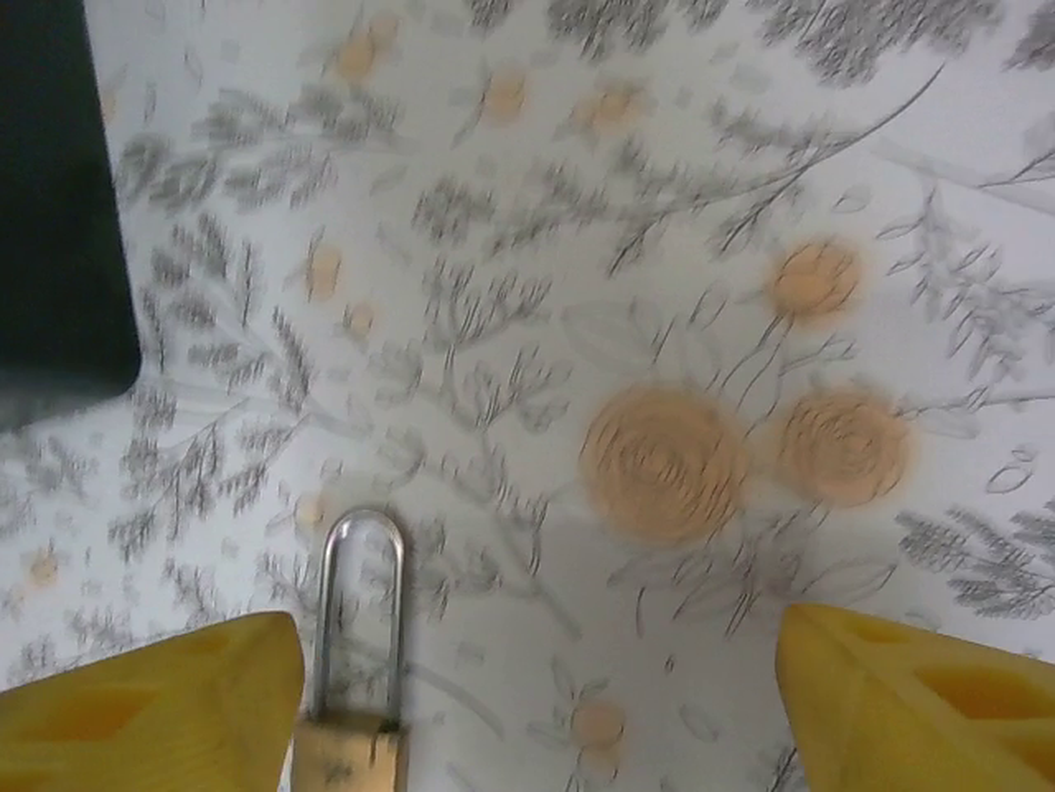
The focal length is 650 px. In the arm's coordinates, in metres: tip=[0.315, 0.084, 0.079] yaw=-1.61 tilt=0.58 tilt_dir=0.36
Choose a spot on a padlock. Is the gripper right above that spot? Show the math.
Padlock: pixel (350, 703)
Spot straight below the gripper: (605, 564)
Gap right in the image ≈ -0.071 m
Gap up in the image ≈ -0.039 m
Image right, in the arm's axes = (cos(yaw), sin(yaw)) = (cos(-1.61), sin(-1.61)) = (-0.039, -0.999)
Image up, in the arm's axes = (-sin(yaw), cos(yaw)) = (0.999, -0.039)
Move = gap right × image right + gap up × image up = -0.071 × (-0.039, -0.999) + (-0.039) × (0.999, -0.039) = (-0.036, 0.072) m
New position = tip + move = (0.315, 0.084) + (-0.036, 0.072) = (0.279, 0.156) m
Length of the move = √((-0.036)² + 0.072²) = 0.080 m
Lined up (within 0.02 m)? 0.080 ≥ 0.02, so no
